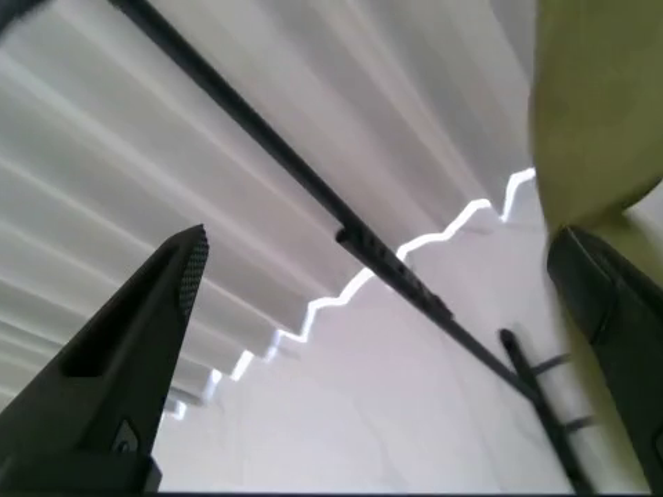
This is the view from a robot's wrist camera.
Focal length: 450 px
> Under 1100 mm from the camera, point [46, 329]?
no
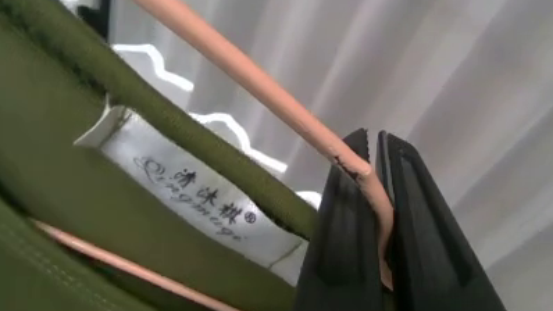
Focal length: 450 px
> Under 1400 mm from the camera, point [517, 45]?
yes
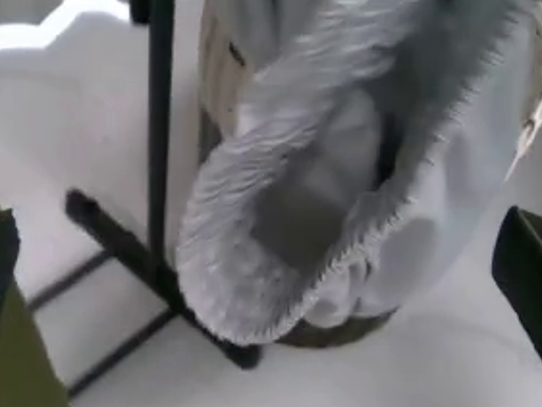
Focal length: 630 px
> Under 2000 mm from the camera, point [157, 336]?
yes
